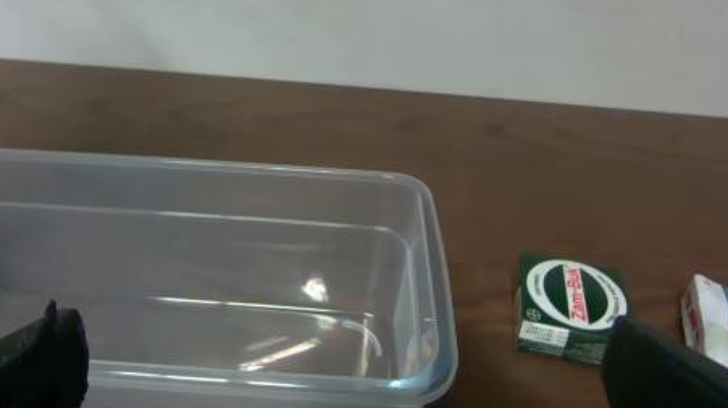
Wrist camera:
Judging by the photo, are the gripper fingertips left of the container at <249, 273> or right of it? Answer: right
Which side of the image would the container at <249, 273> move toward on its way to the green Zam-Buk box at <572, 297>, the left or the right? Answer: right
